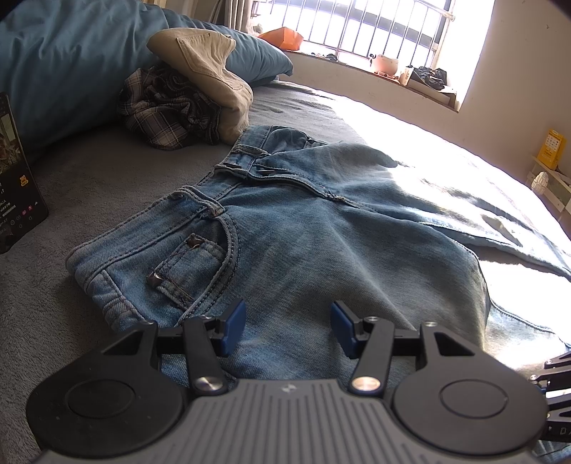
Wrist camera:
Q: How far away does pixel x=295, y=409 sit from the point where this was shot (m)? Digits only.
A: 0.050
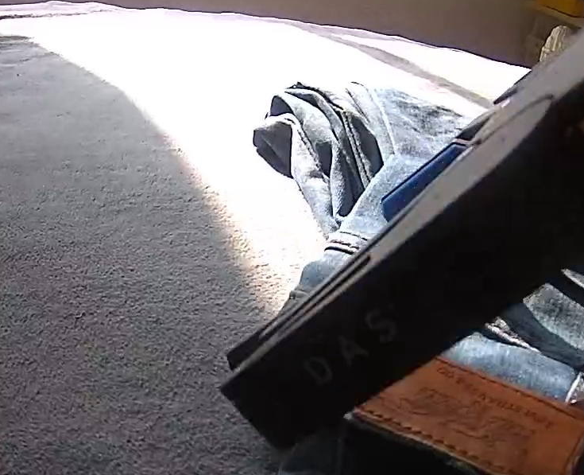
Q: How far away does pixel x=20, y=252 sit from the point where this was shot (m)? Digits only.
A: 0.245
